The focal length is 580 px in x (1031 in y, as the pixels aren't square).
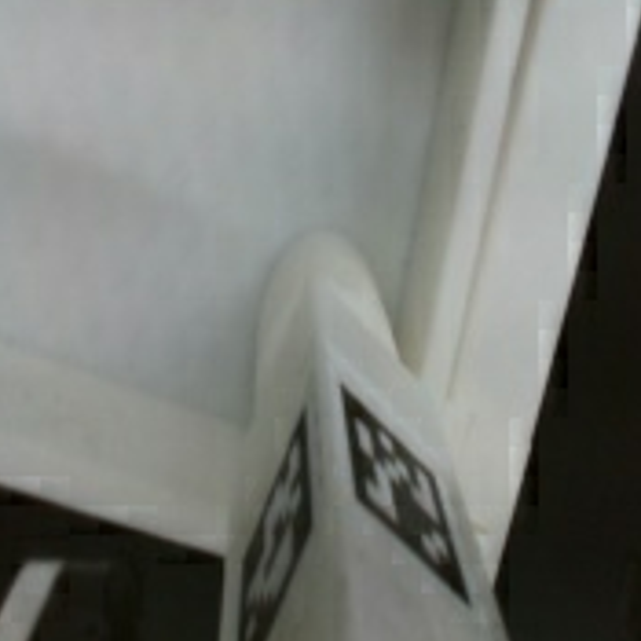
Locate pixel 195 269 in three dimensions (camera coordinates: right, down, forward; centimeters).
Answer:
(-3.1, -0.7, 14.5)

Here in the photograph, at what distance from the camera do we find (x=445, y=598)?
7.8 cm

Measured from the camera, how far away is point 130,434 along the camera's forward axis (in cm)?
14.0

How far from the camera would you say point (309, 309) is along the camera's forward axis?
0.358 ft

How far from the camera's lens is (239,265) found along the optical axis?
0.479ft

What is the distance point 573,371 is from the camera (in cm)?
16.0

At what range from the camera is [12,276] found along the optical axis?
5.61 inches

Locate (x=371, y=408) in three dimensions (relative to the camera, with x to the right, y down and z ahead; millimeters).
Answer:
(9, 8, 96)

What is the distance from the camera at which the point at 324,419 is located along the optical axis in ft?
0.282

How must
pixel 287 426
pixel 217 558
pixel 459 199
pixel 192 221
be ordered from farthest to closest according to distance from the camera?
pixel 217 558 > pixel 192 221 > pixel 459 199 > pixel 287 426

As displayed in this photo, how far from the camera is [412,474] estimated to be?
93mm

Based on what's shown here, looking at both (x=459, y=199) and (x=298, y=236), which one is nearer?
(x=459, y=199)

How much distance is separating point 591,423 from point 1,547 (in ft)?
0.535

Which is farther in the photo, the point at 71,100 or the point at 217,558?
the point at 217,558

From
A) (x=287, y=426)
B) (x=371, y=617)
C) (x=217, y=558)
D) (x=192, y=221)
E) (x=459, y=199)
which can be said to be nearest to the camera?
(x=371, y=617)

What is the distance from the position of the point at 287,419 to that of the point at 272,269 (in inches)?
1.95

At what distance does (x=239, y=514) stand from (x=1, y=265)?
0.247 ft

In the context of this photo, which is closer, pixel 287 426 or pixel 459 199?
pixel 287 426

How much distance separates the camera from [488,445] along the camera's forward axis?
0.131 metres

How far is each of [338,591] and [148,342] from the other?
96mm

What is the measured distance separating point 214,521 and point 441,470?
57mm

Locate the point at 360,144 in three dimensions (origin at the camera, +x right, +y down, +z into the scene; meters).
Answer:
(0.010, -0.024, 0.142)
